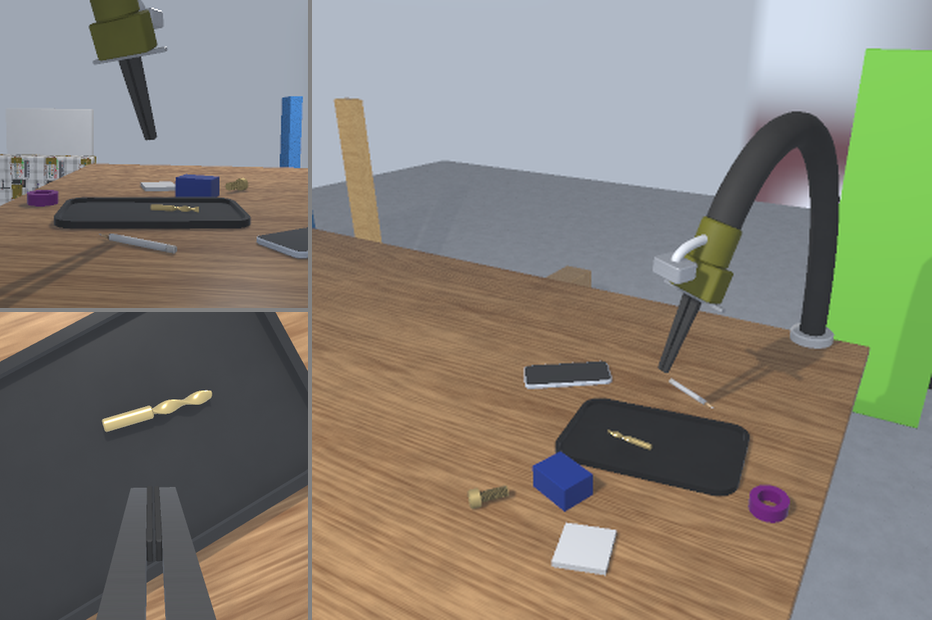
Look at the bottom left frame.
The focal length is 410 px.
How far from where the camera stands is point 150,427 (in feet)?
0.91

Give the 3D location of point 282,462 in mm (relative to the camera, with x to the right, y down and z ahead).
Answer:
(91, -2, 289)

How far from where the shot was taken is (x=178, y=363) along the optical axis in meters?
0.28

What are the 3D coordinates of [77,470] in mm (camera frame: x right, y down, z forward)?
(-52, 3, 272)

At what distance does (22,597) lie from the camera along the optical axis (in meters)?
0.27

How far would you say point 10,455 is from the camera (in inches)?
10.51

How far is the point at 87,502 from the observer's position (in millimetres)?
273

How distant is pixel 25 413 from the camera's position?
0.880 feet

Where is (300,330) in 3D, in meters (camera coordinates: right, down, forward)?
(0.106, -0.098, 0.294)

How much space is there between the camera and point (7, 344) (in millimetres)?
270

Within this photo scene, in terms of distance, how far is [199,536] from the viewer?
0.28 meters

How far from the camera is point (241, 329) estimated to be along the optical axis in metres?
0.29

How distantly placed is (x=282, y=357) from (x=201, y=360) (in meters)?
0.06
